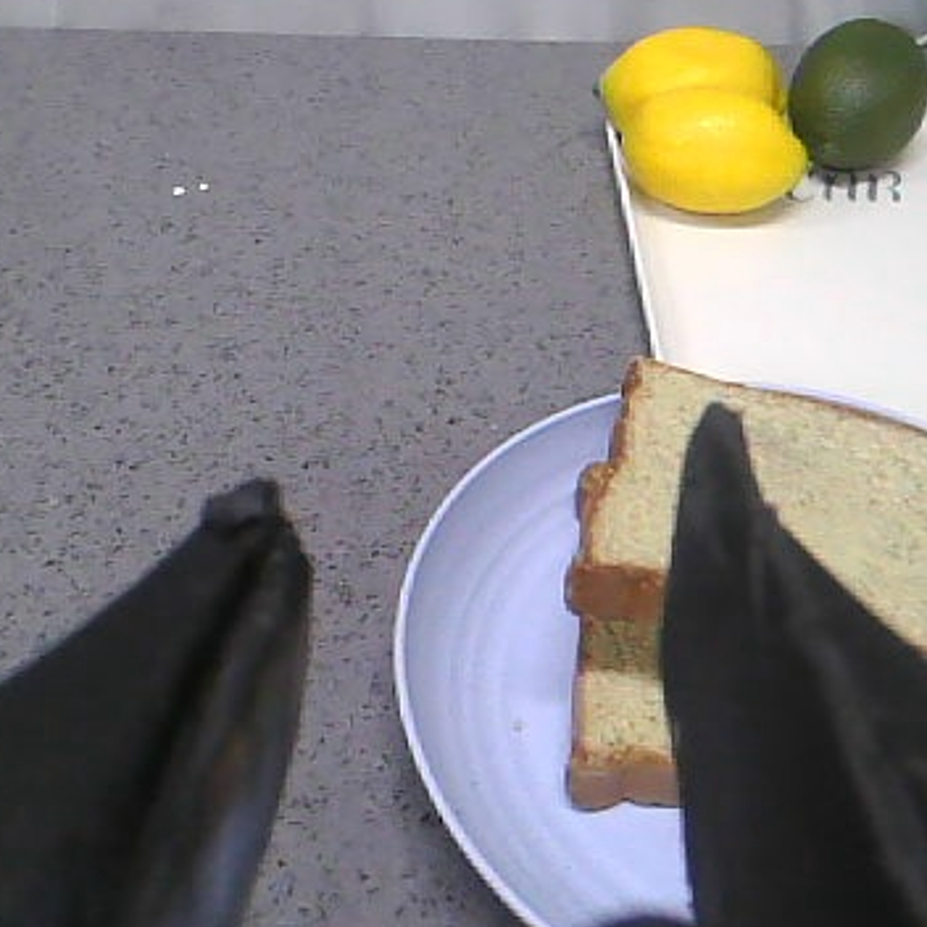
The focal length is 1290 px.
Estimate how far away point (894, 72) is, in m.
0.610
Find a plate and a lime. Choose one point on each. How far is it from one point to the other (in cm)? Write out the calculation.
Plate: pixel (488, 633), depth ≈ 38.7 cm
Lime: pixel (862, 77), depth ≈ 60.9 cm
Gap in the image plane ≈ 26.5 cm
Depth gap = 60.9 − 38.7 = 22.2 cm
Straight-line distance = √(gap in the image plane² + depth gap²) = √(26.5² + 22.2²) = 34.6 cm
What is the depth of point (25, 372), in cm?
49.4
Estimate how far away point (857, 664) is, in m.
0.087
